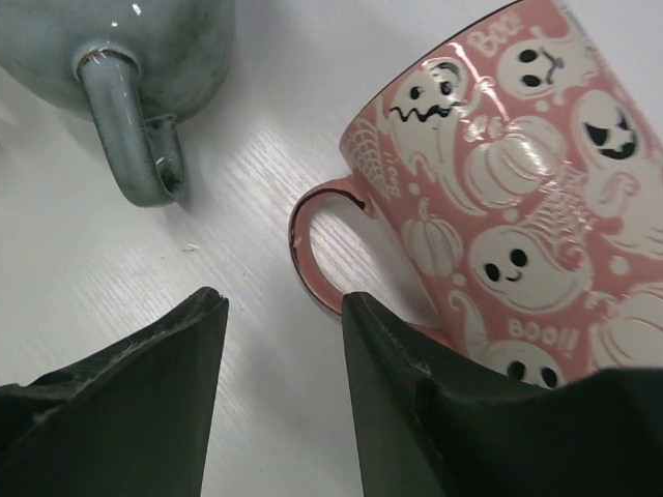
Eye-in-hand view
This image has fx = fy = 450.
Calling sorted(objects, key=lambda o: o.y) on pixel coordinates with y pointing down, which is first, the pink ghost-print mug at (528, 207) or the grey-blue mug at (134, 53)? the grey-blue mug
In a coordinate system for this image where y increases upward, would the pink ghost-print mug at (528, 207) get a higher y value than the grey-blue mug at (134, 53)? no
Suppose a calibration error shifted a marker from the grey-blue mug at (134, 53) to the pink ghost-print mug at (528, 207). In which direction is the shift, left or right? right
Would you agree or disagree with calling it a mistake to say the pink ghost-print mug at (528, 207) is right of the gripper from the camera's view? disagree
